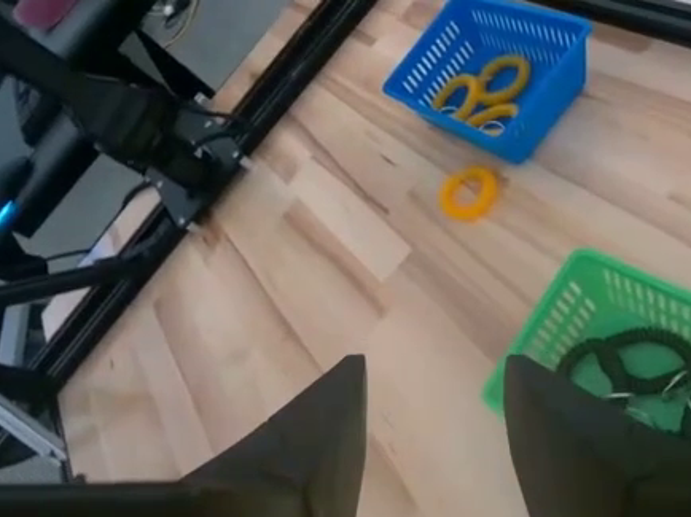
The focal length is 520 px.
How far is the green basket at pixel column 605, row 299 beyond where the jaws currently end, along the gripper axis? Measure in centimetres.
around 21.8 cm

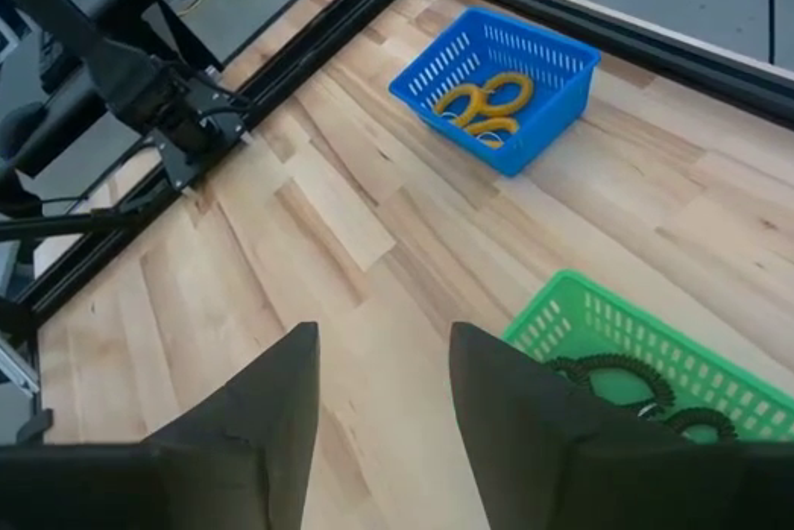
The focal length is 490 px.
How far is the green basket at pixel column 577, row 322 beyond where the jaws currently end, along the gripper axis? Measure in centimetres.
around 20.0 cm

